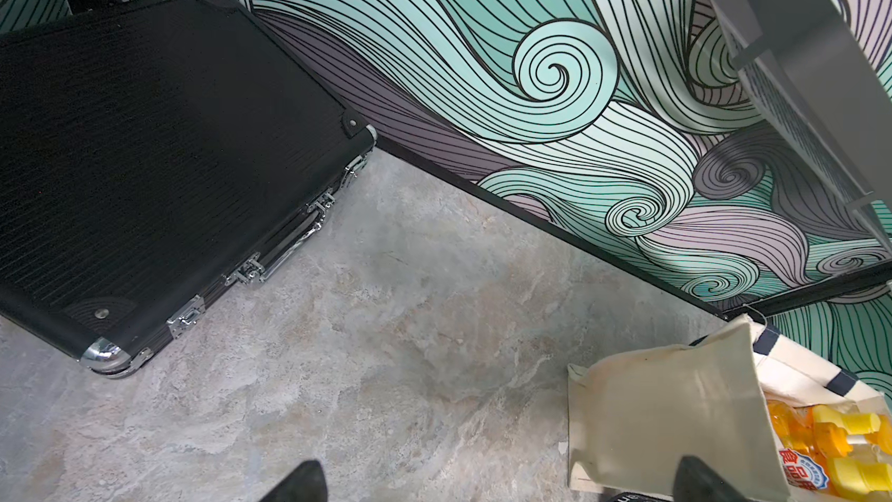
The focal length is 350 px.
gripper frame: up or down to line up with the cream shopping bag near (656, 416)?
down
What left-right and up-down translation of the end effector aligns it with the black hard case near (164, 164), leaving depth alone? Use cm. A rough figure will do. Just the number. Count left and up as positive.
[26, 3]
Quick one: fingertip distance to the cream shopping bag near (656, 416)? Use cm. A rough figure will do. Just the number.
34
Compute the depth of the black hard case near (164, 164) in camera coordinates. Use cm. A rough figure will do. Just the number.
27
